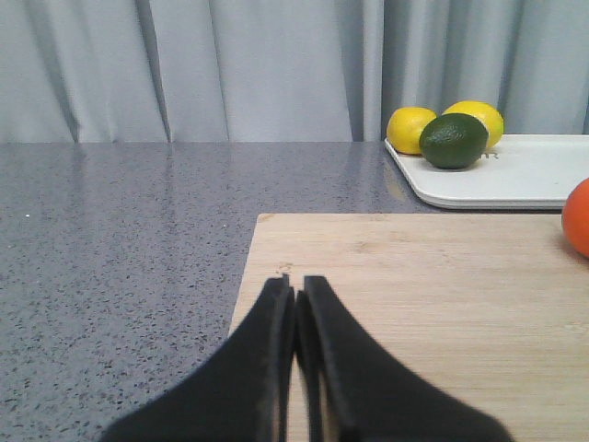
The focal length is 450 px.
the spot at pixel 317,92 depth estimate	66.9 cm
closest between the spot at pixel 167,265 and the spot at pixel 244,276	The spot at pixel 244,276
the spot at pixel 339,238 camera range	33.4 cm
